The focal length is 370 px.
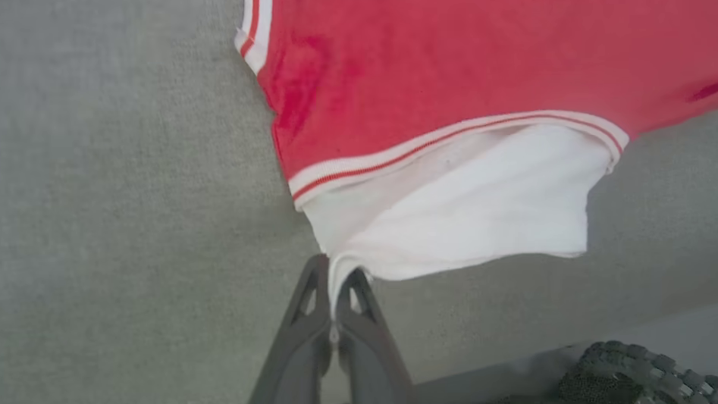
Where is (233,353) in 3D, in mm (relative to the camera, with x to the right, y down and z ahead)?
(-70, 84, 201)

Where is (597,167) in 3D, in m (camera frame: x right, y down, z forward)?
(0.147, -0.021, 0.233)

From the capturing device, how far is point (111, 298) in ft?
0.62

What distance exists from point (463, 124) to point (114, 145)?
18.9 cm

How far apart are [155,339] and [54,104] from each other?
13.9 centimetres

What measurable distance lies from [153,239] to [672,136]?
34.3cm

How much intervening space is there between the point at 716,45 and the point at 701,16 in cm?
2.4

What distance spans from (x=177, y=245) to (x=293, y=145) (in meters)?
0.08

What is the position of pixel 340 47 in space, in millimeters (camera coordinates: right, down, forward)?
(-10, -80, 191)

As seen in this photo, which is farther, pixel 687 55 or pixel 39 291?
pixel 687 55

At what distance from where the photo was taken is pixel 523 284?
0.25 m

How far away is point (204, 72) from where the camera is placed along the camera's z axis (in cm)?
20.5

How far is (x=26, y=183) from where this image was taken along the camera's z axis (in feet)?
0.59

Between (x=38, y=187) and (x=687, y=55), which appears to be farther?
(x=687, y=55)

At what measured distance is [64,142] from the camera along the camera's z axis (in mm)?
187

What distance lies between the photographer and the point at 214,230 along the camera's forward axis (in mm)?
199

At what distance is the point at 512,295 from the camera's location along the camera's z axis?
0.25 metres

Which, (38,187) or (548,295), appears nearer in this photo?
(38,187)

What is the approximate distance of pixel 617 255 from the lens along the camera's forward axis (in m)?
0.27

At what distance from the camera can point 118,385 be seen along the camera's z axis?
19.0cm

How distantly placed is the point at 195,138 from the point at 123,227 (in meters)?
0.06
